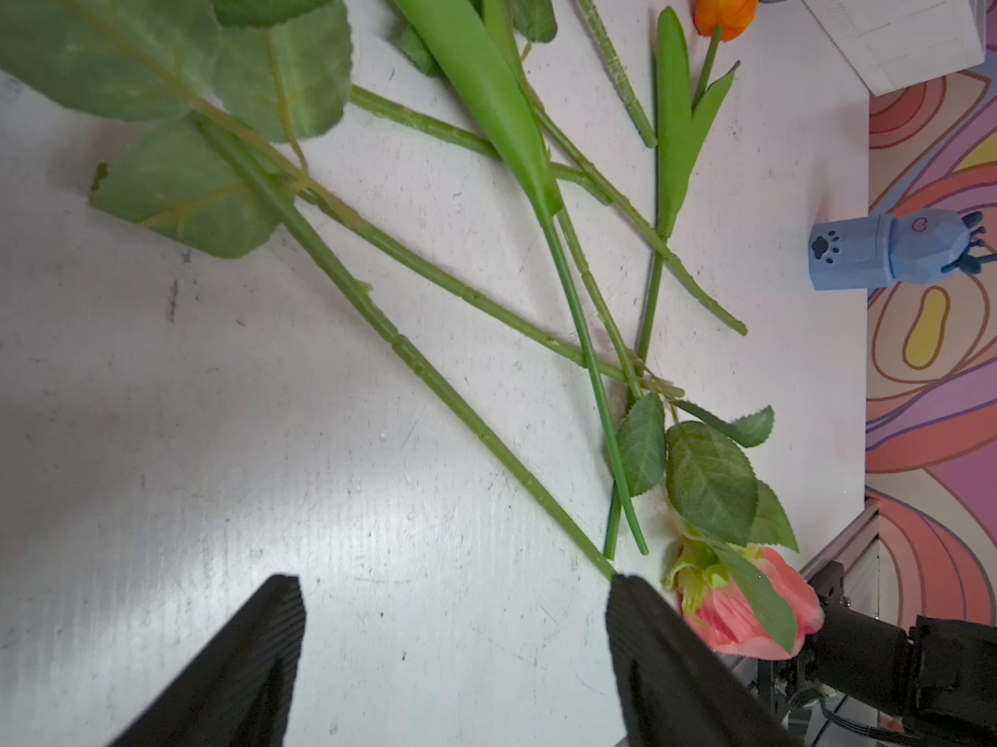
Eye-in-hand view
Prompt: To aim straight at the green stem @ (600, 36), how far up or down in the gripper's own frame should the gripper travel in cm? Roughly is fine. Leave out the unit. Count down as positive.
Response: -11

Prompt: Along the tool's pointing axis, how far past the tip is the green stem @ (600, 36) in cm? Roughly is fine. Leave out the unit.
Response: 19

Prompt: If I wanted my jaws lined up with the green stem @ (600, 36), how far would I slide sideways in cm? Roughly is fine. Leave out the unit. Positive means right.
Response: 7

